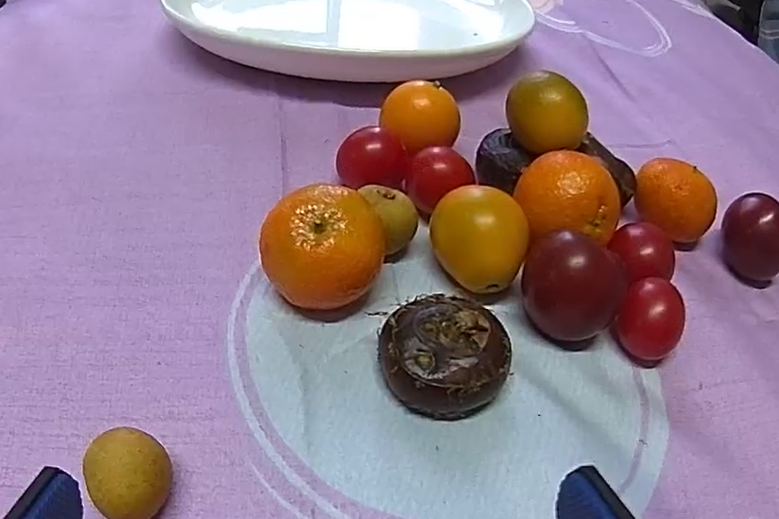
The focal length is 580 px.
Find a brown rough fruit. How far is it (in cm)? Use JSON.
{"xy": [445, 354], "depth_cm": 17.3}
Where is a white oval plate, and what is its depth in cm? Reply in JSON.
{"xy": [348, 12], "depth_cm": 38.0}
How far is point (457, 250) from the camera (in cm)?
20.2
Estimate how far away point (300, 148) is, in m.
0.271
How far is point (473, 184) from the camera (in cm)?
22.6
